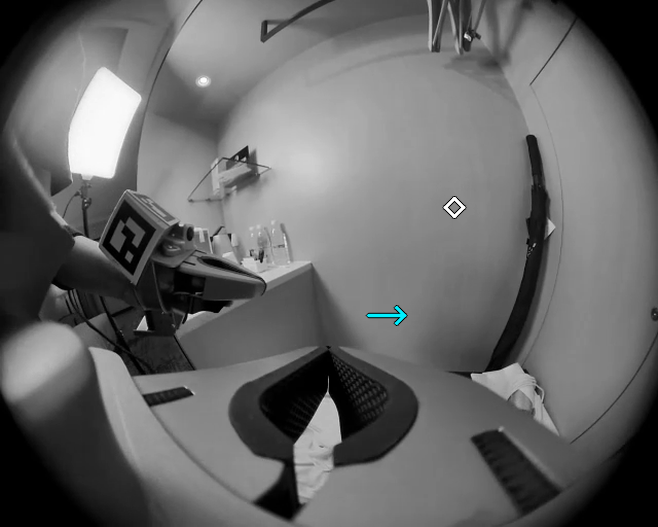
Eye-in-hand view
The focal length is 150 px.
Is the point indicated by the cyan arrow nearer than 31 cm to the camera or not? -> no
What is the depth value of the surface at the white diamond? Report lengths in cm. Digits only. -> 38.8
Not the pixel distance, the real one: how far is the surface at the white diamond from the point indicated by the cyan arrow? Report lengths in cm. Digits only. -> 42.7
